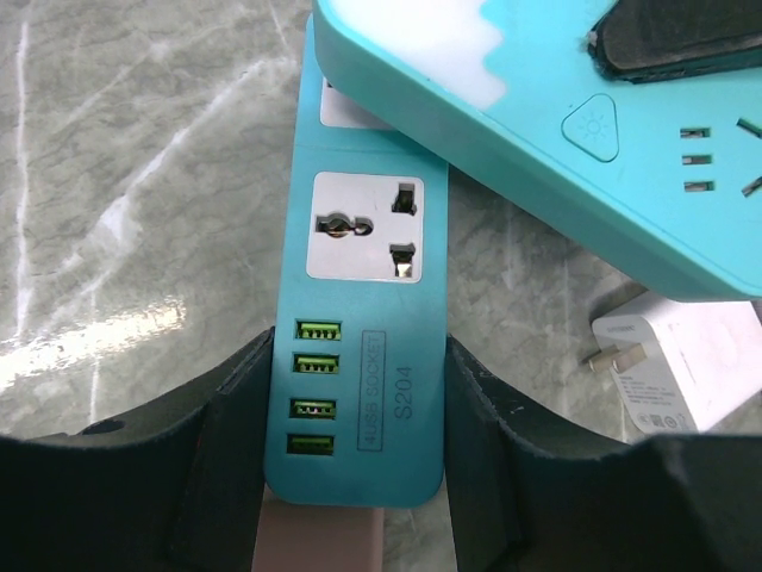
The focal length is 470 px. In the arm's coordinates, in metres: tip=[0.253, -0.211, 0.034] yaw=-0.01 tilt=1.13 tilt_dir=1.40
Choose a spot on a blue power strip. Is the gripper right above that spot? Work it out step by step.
Blue power strip: pixel (355, 417)
Going straight down, the gripper lands at: (360, 344)
Gap right in the image ~ -0.007 m
Gap up in the image ~ -0.022 m
Image right, in the arm's axes = (cos(yaw), sin(yaw)) = (cos(-0.01), sin(-0.01)) = (1.000, -0.010)
Image up, in the arm's axes = (-sin(yaw), cos(yaw)) = (0.010, 1.000)
Move = gap right * image right + gap up * image up = -0.007 * (1.000, -0.010) + (-0.022) * (0.010, 1.000) = (-0.007, -0.022) m
New position = tip + move = (0.253, -0.211) + (-0.007, -0.022) = (0.246, -0.233) m
Distance to move = sqrt((-0.007)**2 + (-0.022)**2) = 0.023 m
Lined up (within 0.02 m)? 0.023 >= 0.02, so no
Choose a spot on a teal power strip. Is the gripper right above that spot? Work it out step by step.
Teal power strip: pixel (644, 173)
Going straight down, the gripper lands at: (360, 344)
Gap right in the image ~ 0.047 m
Gap up in the image ~ 0.034 m
Image right, in the arm's axes = (cos(yaw), sin(yaw)) = (cos(-0.01), sin(-0.01)) = (1.000, -0.010)
Image up, in the arm's axes = (-sin(yaw), cos(yaw)) = (0.010, 1.000)
Move = gap right * image right + gap up * image up = 0.047 * (1.000, -0.010) + 0.034 * (0.010, 1.000) = (0.047, 0.034) m
New position = tip + move = (0.253, -0.211) + (0.047, 0.034) = (0.300, -0.177) m
Distance to move = sqrt(0.047**2 + 0.034**2) = 0.058 m
Lined up (within 0.02 m)? 0.058 >= 0.02, so no
